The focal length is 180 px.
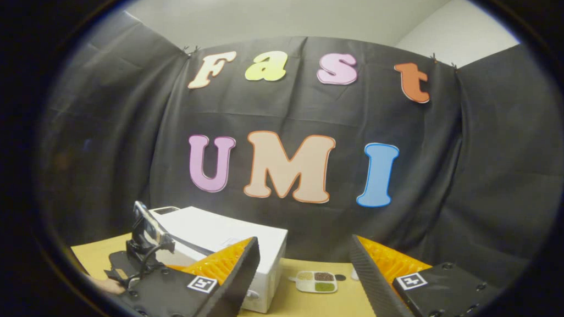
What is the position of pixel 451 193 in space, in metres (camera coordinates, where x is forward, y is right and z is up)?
(0.499, 0.765, -0.174)

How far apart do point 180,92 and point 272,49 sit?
61.6cm

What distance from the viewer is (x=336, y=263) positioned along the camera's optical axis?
2.148 ft

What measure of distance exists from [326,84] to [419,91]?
463 mm

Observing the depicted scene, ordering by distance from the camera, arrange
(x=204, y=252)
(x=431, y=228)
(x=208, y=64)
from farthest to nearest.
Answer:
(x=208, y=64)
(x=431, y=228)
(x=204, y=252)

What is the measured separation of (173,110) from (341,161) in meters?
0.978

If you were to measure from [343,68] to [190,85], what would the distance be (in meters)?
0.850

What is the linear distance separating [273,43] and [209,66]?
0.398 m

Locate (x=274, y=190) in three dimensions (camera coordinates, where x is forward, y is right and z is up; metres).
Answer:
(0.714, -0.032, -0.149)

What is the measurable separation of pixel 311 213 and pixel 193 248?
489mm

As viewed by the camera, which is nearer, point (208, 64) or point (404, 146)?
point (404, 146)

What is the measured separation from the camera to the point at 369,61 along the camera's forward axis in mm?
656

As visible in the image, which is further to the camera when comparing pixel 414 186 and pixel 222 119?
pixel 222 119

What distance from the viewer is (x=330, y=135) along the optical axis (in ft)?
2.230

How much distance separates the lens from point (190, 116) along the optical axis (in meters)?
0.827

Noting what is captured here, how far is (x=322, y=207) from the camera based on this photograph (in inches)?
26.63

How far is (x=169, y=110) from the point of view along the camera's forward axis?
0.876 m

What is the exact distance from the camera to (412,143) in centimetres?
60.3

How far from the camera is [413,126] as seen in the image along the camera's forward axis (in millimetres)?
601

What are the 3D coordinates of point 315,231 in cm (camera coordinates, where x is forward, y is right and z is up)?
(68.0, 13.6, -35.3)

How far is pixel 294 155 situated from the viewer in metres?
0.702

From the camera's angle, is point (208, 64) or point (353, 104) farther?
point (208, 64)

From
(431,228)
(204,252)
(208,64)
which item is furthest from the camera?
(208,64)
